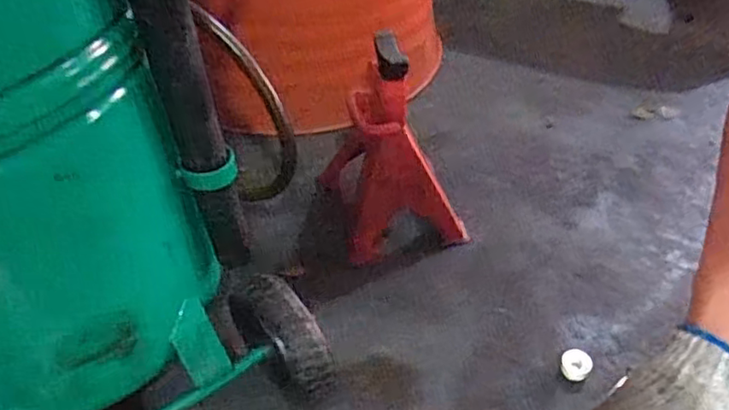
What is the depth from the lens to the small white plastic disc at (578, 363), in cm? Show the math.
Edge pixels: (575, 348), (575, 383)
Real size across the line of sight ≈ 4.1 cm
Size in pixels = 383 − 348 = 35 px
Focal length ≈ 620 px
Distance = focal length × real size ÷ size in pixels = 620 × 4.1 ÷ 35 = 72.6 cm
